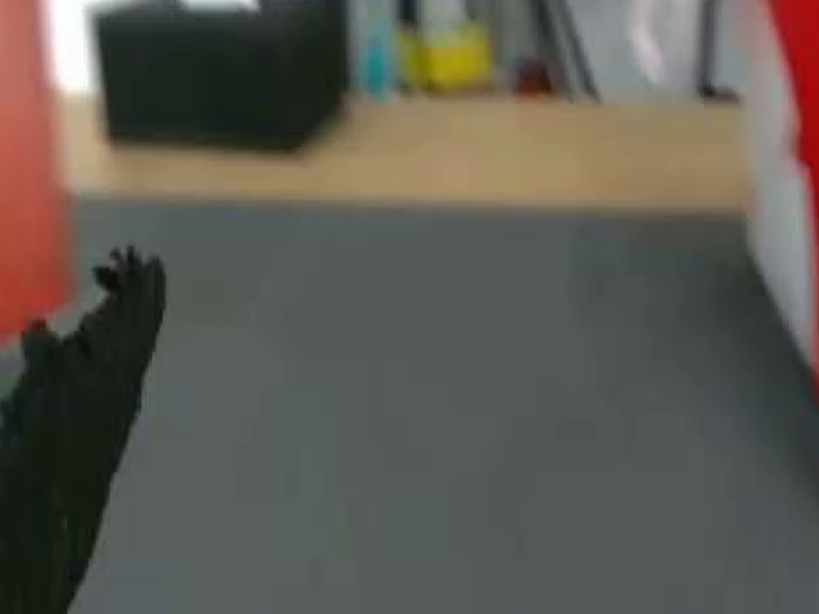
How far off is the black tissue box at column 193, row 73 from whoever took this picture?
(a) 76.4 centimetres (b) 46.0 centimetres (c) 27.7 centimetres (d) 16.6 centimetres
(a)
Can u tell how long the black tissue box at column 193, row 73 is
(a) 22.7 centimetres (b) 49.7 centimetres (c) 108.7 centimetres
(a)
